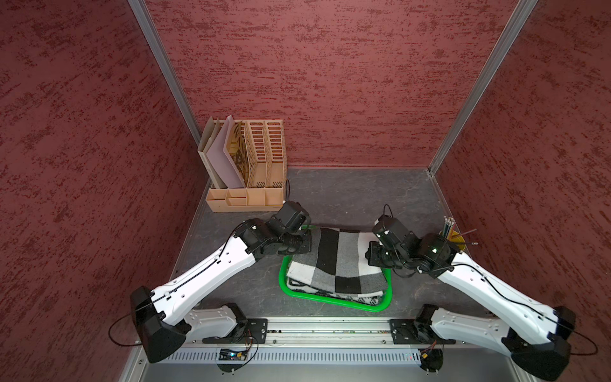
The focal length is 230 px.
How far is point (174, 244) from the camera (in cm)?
93.9
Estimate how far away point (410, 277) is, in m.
0.583
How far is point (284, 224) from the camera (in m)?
0.532
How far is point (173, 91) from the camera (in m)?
0.913
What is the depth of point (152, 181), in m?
0.804
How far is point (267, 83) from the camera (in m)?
0.915
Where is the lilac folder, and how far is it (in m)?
(225, 171), 0.970 m
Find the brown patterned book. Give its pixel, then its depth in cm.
(237, 146), 102.6 cm
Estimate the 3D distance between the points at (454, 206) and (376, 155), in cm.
43.9
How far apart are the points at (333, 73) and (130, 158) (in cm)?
74.8
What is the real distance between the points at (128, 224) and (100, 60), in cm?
45.5
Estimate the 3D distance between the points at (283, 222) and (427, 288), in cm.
64.8
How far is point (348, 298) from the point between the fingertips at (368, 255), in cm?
16.0
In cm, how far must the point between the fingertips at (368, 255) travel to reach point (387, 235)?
21.6
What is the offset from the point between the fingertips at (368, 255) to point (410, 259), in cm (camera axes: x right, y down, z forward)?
3.6, -5.6, -22.6
